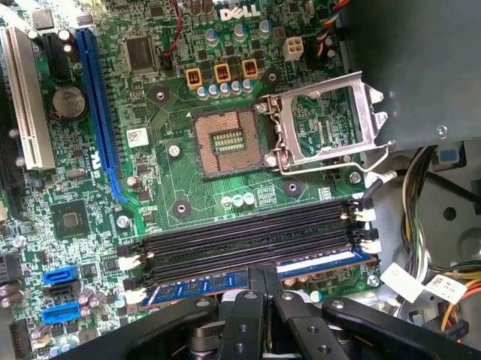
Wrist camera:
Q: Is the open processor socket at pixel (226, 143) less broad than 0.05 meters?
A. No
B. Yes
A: B.
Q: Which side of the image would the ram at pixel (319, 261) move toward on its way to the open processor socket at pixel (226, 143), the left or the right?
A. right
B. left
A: B.
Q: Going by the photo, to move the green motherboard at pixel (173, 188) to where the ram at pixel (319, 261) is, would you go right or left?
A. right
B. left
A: A.
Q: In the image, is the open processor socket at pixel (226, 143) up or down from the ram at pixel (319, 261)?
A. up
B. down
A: A.
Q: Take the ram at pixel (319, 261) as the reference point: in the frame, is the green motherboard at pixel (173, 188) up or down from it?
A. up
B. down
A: A.
